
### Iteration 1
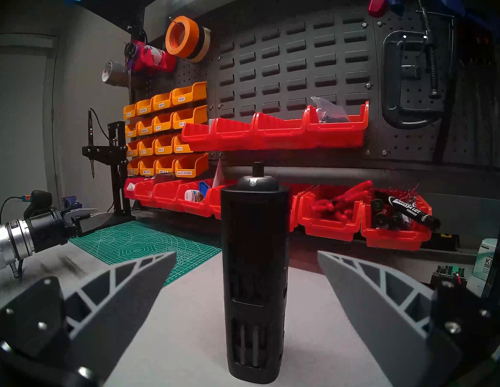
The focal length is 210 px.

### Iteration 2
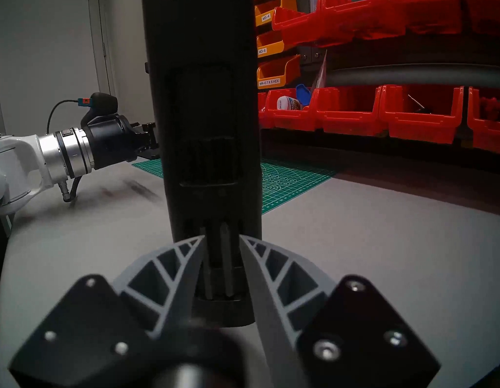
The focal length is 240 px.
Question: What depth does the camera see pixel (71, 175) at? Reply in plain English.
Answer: Pixel (71, 175) sits about 302 mm away.

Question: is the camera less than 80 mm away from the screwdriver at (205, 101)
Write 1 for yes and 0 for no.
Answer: 0

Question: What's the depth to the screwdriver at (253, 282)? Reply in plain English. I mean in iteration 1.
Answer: It's roughly 170 mm from the lens.

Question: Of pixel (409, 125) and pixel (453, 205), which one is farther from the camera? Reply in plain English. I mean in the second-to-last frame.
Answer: Pixel (453, 205) is further away.

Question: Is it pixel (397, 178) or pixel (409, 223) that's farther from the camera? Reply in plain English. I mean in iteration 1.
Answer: I'd go with pixel (397, 178).

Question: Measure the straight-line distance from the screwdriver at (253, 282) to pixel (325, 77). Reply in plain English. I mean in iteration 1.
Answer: About 508 mm.

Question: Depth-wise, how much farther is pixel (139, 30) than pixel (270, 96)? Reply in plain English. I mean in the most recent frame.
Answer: Around 868 mm deeper.

